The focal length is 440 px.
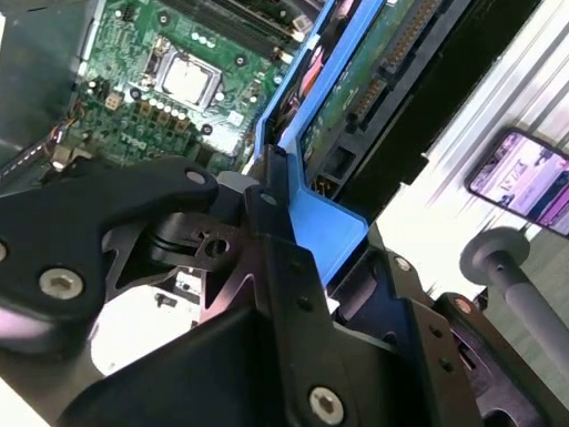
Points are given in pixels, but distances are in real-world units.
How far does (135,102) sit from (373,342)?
1.274 ft

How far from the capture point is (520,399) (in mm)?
95

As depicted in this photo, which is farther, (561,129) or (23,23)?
(561,129)

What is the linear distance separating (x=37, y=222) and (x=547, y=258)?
5.774 ft

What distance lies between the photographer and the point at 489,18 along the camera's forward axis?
106 millimetres

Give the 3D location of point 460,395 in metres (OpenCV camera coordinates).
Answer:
(0.033, 0.034, 0.081)

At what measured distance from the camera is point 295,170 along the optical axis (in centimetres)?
13.9

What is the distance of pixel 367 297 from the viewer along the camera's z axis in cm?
12.5

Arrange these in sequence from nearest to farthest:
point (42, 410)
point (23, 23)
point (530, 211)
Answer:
point (42, 410) → point (23, 23) → point (530, 211)

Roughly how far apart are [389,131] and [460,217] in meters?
0.418

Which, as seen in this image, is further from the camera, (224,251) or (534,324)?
(534,324)

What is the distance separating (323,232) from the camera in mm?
129

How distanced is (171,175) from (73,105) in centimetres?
37.6

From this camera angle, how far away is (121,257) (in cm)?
9.5

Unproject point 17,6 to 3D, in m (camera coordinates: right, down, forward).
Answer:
(-0.167, -0.130, 0.272)

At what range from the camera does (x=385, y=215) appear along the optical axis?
50.0 centimetres

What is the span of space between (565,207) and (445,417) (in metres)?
0.498

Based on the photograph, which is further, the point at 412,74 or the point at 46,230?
the point at 412,74

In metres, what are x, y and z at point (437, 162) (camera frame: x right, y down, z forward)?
(0.162, -0.054, 0.468)

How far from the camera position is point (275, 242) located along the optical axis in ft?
0.316

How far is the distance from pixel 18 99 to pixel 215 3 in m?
0.175

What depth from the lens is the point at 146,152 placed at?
1.460ft

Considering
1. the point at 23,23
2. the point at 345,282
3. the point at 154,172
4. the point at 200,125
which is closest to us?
the point at 154,172
